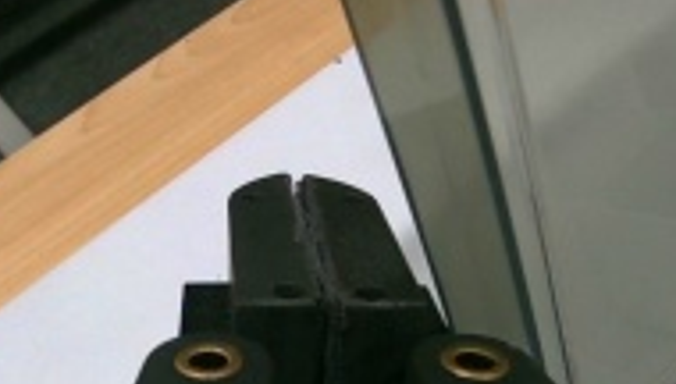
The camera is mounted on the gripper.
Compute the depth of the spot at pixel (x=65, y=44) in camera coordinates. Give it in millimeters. 1639 mm
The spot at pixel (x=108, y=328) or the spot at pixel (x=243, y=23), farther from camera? The spot at pixel (x=243, y=23)
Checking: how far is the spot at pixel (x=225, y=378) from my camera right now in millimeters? 73 mm
